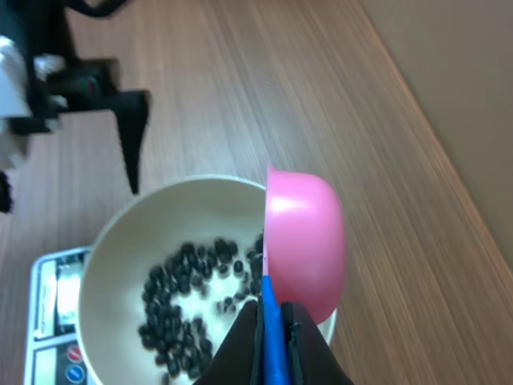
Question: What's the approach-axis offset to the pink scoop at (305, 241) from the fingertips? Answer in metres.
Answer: 0.038 m

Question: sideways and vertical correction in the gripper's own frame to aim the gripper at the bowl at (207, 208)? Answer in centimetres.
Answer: left by 5.8 cm, then down by 6.1 cm

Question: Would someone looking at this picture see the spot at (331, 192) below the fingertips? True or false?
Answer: false

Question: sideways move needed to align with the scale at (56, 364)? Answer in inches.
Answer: left by 6.7 in

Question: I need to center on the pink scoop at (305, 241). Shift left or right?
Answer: right

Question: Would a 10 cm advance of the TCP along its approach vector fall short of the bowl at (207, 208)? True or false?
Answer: true

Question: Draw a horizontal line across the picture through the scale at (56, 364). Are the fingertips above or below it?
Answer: above

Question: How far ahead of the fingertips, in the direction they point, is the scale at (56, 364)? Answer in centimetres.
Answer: 11.3 cm

